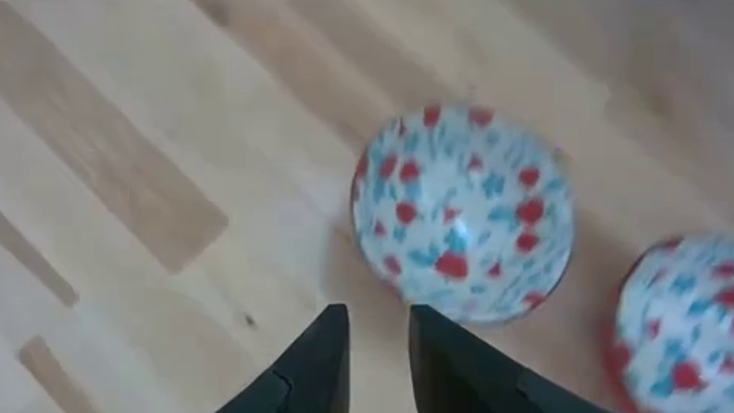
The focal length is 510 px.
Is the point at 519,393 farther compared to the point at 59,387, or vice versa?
the point at 59,387

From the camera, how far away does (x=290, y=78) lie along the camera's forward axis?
336 millimetres

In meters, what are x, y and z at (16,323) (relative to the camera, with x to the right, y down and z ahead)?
(-0.189, 0.063, 0.255)

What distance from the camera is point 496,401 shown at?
0.212ft

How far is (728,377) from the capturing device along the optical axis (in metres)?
0.300

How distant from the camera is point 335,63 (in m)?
0.346

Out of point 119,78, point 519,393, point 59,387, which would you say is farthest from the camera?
point 119,78

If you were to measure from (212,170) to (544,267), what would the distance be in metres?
0.198

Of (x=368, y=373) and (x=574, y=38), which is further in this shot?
(x=574, y=38)

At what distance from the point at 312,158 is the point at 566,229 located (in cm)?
15.3

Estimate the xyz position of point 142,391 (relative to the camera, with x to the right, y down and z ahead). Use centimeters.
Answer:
(-12.0, 9.9, 25.6)

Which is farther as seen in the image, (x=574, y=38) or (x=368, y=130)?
(x=574, y=38)

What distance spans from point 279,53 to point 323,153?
3.06 inches

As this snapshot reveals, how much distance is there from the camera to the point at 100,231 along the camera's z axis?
0.280 meters

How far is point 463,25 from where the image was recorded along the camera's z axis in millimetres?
377

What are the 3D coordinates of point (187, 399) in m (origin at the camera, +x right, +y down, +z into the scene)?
(-0.096, 0.104, 0.259)

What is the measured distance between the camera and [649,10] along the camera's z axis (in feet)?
1.357

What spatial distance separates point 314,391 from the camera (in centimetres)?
6.5

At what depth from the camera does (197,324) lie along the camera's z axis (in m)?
0.273

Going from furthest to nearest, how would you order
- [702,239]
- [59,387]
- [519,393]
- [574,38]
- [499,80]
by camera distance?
[574,38], [499,80], [702,239], [59,387], [519,393]

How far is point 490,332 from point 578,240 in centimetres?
8.8

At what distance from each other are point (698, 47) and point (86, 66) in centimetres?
44.3

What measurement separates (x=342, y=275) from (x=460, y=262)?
7.0 centimetres
